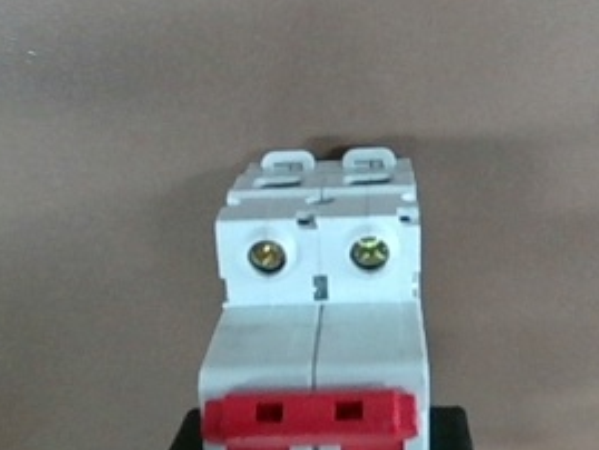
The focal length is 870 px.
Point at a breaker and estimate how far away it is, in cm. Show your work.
Pixel: (315, 382)
Edge pixels: (198, 380), (427, 372)
Span in the image = √((427 - 198)² + (380 - 372)²) = 229 px
True span ≈ 3.6 cm
Distance = focal length · true span / span in the image = 870 · 3.6 / 229 = 13.7 cm
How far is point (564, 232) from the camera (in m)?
0.198
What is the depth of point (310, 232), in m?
0.151
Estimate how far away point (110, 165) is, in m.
0.199
